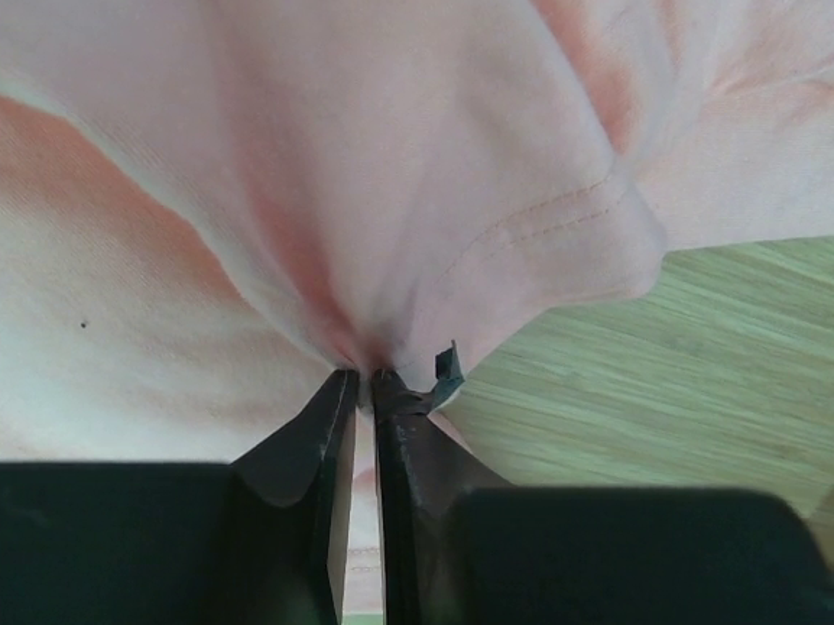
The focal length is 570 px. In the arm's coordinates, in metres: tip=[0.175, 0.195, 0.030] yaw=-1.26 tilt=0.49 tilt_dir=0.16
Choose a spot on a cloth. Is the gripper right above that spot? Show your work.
Cloth: at (200, 191)
Going straight down, the gripper lands at: (361, 378)
Error right in the picture ~ -0.037 m
Error up in the picture ~ 0.051 m
Picture right, in the arm's axes = (cos(yaw), sin(yaw)) = (cos(-1.26), sin(-1.26)) = (0.306, -0.952)
Picture up, in the arm's axes = (-sin(yaw), cos(yaw)) = (0.952, 0.306)
Move = error right * picture right + error up * picture up = -0.037 * (0.306, -0.952) + 0.051 * (0.952, 0.306) = (0.037, 0.051) m
Goal = tip + move = (0.175, 0.195) + (0.037, 0.051) = (0.212, 0.246) m
Distance to move = sqrt(0.037**2 + 0.051**2) = 0.063 m
Lined up (within 0.02 m)? 0.063 >= 0.02, so no
